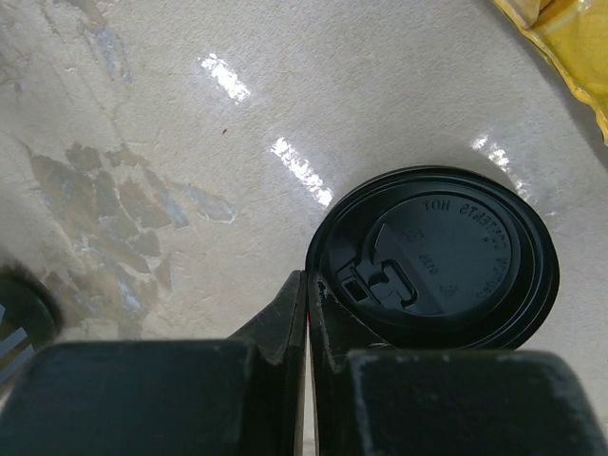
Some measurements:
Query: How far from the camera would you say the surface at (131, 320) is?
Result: Approx. 22.6 centimeters.
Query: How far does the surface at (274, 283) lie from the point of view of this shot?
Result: Approx. 18.9 centimeters.
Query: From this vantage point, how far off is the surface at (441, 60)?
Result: Approx. 13.0 centimeters.
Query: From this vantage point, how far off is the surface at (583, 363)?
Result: Approx. 16.6 centimeters.
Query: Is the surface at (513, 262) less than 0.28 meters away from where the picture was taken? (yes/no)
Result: Yes.
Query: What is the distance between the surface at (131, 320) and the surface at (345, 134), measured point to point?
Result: Approx. 17.2 centimeters.
